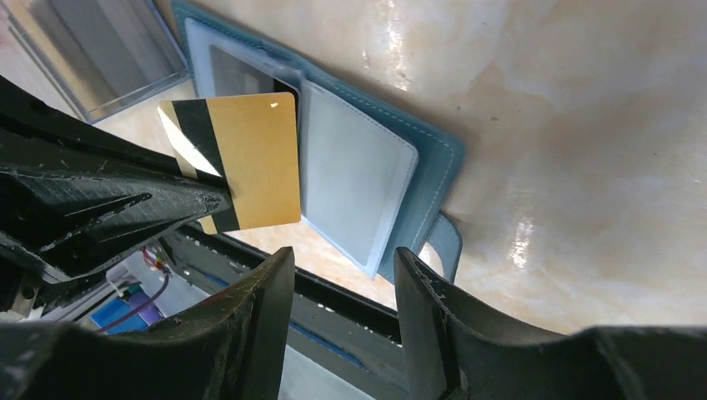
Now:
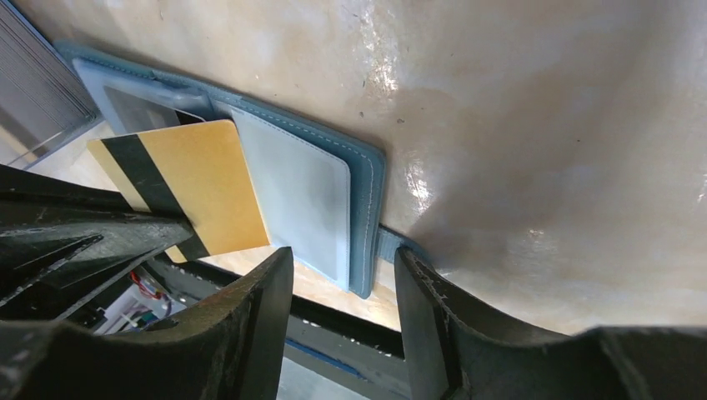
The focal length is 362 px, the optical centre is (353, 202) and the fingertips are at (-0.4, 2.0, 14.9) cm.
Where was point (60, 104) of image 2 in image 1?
[152, 61]
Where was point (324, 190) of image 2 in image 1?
[385, 174]
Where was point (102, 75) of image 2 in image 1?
[211, 35]
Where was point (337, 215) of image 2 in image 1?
[388, 200]
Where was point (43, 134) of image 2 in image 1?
[125, 89]
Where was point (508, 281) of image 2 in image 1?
[550, 276]
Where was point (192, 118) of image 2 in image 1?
[286, 88]
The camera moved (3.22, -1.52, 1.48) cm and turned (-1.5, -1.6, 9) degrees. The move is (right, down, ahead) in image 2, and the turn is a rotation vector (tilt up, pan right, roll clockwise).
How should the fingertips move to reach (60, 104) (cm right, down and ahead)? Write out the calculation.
Match in image 1: (152, 61)
Lens distortion: small
Corrected for the turn = (152, 61) rotated by (1.5, 1.6, -9) degrees = (143, 85)
Disparity in x = 143 - 60 = 83 px
Pixels from centre = 143 - 353 = -210 px
Depth = (focal length * move right - pixels from centre * move ahead) / disparity = (362 * 3.22 - (-210) * 1.48) / 83 = (1165.64 - (-310.8)) / 83 = 1476.44 / 83 = 17.8 cm
Right of the camera ≈ -14.7 cm
Down from the camera ≈ -4.9 cm
From the fingertips = (right, down, depth) - fingertips = (-14.7, -4.9, 17.8) - (-0.4, 2.0, 14.9) = (-14.3, -6.9, 2.9) cm
Between the fingers? no
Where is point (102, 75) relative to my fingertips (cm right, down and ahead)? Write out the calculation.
Match in image 1: (211, 35)
Lens distortion: small
Corrected for the turn = (211, 35) rotated by (1.5, 1.6, -9) degrees = (196, 49)
Disparity in x = 196 - 102 = 94 px
Pixels from centre = 196 - 353 = -157 px
Depth = (focal length * move right - pixels from centre * move ahead) / disparity = (362 * 3.22 - (-157) * 1.48) / 94 = (1165.64 - (-232.36)) / 94 = 1398 / 94 = 14.9 cm
Right of the camera ≈ -10.5 cm
Down from the camera ≈ -5.3 cm
From the fingertips = (right, down, depth) - fingertips = (-10.5, -5.3, 14.9) - (-0.4, 2.0, 14.9) = (-10.1, -7.3, 0.0) cm
Between the fingers? no
